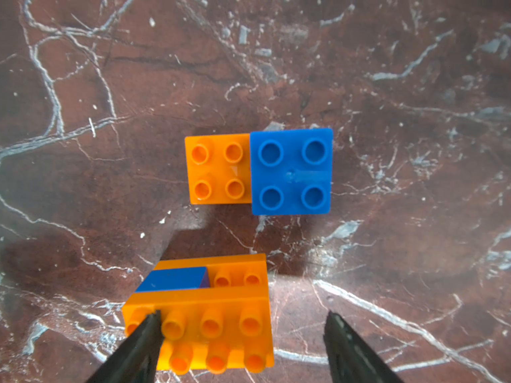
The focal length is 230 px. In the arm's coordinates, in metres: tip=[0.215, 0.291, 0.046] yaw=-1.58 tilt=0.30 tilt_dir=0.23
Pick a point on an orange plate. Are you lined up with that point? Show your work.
Orange plate: pixel (217, 327)
Spot straight below the gripper: (243, 324)
Gap right in the picture ≈ -0.010 m
Gap up in the picture ≈ 0.000 m
Picture right, in the arm's axes = (cos(yaw), sin(yaw)) = (cos(-1.58), sin(-1.58)) = (-0.009, -1.000)
Picture up, in the arm's axes = (-sin(yaw), cos(yaw)) = (1.000, -0.009)
Move = gap right × picture right + gap up × picture up = -0.010 × (-0.009, -1.000) + 0.000 × (1.000, -0.009) = (0.000, 0.010) m
Goal = tip + move = (0.215, 0.291) + (0.000, 0.010) = (0.215, 0.301) m
Distance to move = √(0.000² + 0.010²) = 0.010 m
Lined up (within 0.02 m)? 0.010 < 0.02, so yes
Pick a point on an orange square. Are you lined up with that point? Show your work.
Orange square: pixel (219, 178)
Spot straight below the gripper: (243, 324)
Gap right in the picture ≈ -0.014 m
Gap up in the picture ≈ 0.056 m
Picture right, in the arm's axes = (cos(yaw), sin(yaw)) = (cos(-1.58), sin(-1.58)) = (-0.009, -1.000)
Picture up, in the arm's axes = (-sin(yaw), cos(yaw)) = (1.000, -0.009)
Move = gap right × picture right + gap up × picture up = -0.014 × (-0.009, -1.000) + 0.056 × (1.000, -0.009) = (0.056, 0.013) m
Goal = tip + move = (0.215, 0.291) + (0.056, 0.013) = (0.271, 0.304) m
Distance to move = √(0.056² + 0.013²) = 0.057 m
Lined up (within 0.02 m)? 0.057 ≥ 0.02, so no
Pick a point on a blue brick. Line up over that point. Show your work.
Blue brick: pixel (181, 278)
Spot straight below the gripper: (243, 324)
Gap right in the picture ≈ -0.031 m
Gap up in the picture ≈ 0.010 m
Picture right, in the arm's axes = (cos(yaw), sin(yaw)) = (cos(-1.58), sin(-1.58)) = (-0.009, -1.000)
Picture up, in the arm's axes = (-sin(yaw), cos(yaw)) = (1.000, -0.009)
Move = gap right × picture right + gap up × picture up = -0.031 × (-0.009, -1.000) + 0.010 × (1.000, -0.009) = (0.010, 0.031) m
Goal = tip + move = (0.215, 0.291) + (0.010, 0.031) = (0.225, 0.322) m
Distance to move = √(0.010² + 0.031²) = 0.033 m
Lined up before the move (within 0.02 m)? 0.033 ≥ 0.02, so no
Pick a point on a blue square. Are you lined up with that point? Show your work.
Blue square: pixel (290, 160)
Spot straight below the gripper: (243, 324)
Gap right in the picture ≈ 0.018 m
Gap up in the picture ≈ 0.064 m
Picture right, in the arm's axes = (cos(yaw), sin(yaw)) = (cos(-1.58), sin(-1.58)) = (-0.009, -1.000)
Picture up, in the arm's axes = (-sin(yaw), cos(yaw)) = (1.000, -0.009)
Move = gap right × picture right + gap up × picture up = 0.018 × (-0.009, -1.000) + 0.064 × (1.000, -0.009) = (0.064, -0.019) m
Goal = tip + move = (0.215, 0.291) + (0.064, -0.019) = (0.279, 0.272) m
Distance to move = √(0.064² + (-0.019)²) = 0.067 m
Lined up (within 0.02 m)? 0.067 ≥ 0.02, so no
